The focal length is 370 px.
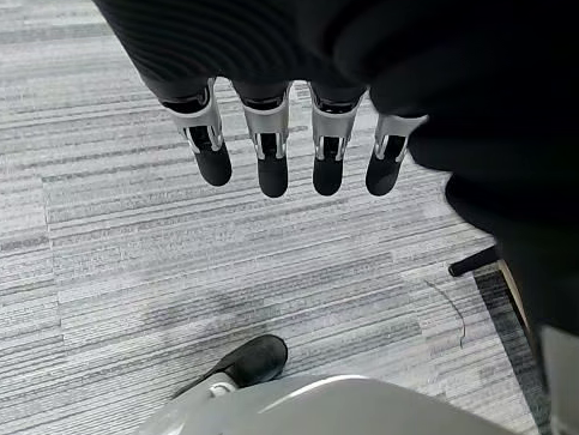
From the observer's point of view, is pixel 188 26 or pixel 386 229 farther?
pixel 386 229

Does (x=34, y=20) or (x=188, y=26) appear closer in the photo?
(x=188, y=26)

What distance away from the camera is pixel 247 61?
9.0 centimetres

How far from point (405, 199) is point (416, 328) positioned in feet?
0.82

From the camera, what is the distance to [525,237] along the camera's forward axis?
63 millimetres

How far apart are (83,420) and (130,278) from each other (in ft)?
0.66

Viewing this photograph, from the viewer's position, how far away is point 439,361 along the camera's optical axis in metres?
0.59

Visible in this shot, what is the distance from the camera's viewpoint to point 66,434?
0.46 meters

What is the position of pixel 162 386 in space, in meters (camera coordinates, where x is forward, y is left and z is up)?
(0.505, 0.179, -0.238)

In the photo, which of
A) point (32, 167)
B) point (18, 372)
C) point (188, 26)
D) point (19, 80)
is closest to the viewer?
point (188, 26)

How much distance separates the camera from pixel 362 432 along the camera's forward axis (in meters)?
0.11

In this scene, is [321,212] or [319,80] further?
[321,212]

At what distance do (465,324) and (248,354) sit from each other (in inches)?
15.24

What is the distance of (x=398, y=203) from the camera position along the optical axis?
722 millimetres

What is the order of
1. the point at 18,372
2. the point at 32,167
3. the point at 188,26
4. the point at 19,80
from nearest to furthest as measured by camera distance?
1. the point at 188,26
2. the point at 18,372
3. the point at 32,167
4. the point at 19,80

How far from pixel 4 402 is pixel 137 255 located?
254mm

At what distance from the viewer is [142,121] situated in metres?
0.68

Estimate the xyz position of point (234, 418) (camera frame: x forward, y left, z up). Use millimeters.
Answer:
(216, 34, -123)

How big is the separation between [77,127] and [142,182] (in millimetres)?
146

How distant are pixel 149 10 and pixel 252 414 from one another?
0.495 feet

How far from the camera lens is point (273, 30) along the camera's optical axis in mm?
80

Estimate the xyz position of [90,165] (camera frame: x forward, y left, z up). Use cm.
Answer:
(62.9, 32.5, 8.2)

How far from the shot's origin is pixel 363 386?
5.32 inches
